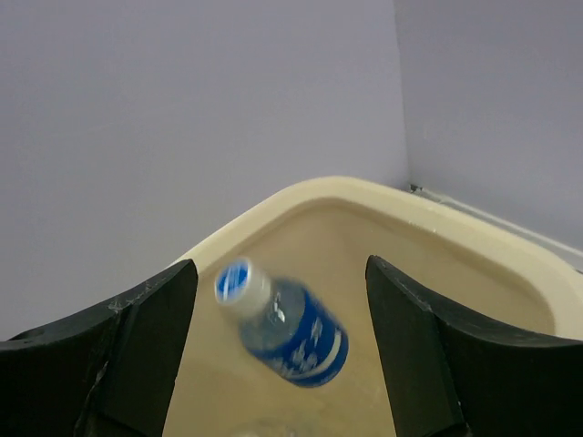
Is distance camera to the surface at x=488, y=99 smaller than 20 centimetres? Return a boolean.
False
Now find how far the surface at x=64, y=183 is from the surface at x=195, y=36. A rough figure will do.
20 centimetres.
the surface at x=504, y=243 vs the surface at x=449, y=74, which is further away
The surface at x=449, y=74.
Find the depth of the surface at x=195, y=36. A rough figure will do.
38 centimetres.
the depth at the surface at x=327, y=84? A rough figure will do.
49 centimetres.
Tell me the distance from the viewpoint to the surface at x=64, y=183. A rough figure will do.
36 centimetres.
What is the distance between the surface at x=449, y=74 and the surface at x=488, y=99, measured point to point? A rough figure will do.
7 centimetres.
